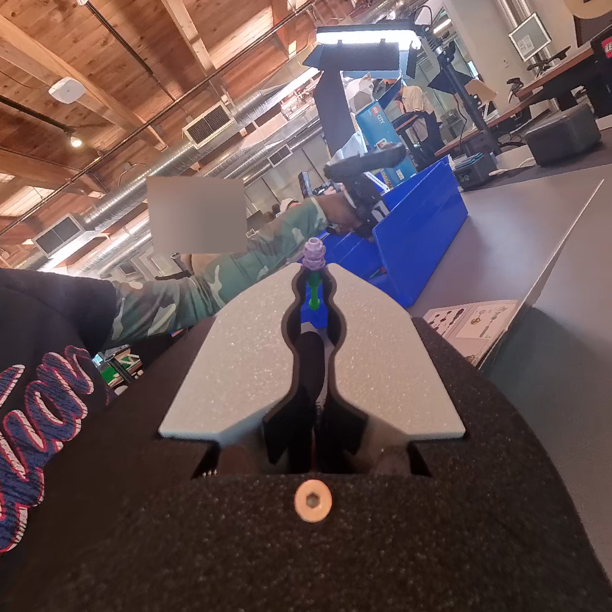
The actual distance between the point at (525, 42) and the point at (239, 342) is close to 436 centimeters.
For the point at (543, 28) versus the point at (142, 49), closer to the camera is the point at (543, 28).
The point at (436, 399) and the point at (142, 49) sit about 468 centimeters from each other.
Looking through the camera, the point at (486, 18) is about 431 centimeters away.
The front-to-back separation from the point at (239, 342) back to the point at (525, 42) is 272 centimeters.
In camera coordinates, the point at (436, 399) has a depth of 7 centimeters.
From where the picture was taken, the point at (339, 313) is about 10 centimeters away.
